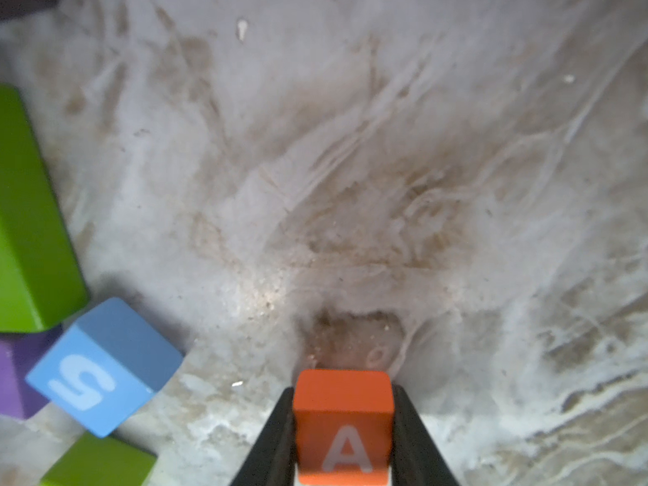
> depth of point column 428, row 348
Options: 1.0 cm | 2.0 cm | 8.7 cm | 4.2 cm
8.7 cm
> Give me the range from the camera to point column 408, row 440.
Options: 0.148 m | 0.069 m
0.069 m
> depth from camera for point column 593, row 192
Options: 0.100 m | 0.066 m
0.066 m
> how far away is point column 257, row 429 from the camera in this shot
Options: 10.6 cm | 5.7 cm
10.6 cm
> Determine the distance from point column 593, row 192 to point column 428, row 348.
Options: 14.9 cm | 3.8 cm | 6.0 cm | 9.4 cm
6.0 cm
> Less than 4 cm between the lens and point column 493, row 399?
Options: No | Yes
No
